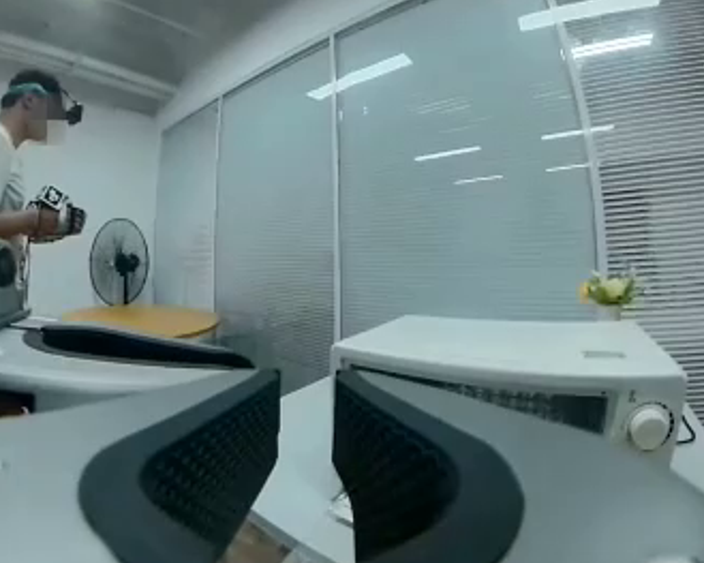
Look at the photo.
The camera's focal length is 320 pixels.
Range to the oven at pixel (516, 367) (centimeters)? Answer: It's roughly 35.1 centimeters from the lens.
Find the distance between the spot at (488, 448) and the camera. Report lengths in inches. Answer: Roughly 2.7 inches from the viewpoint.
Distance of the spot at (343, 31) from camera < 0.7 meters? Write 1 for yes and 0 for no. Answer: 0
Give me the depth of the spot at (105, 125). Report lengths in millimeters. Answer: Its depth is about 2362 millimeters.
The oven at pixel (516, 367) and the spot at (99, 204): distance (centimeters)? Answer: It comes to 332.5 centimeters.
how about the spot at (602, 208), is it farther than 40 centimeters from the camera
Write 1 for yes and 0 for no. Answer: 1
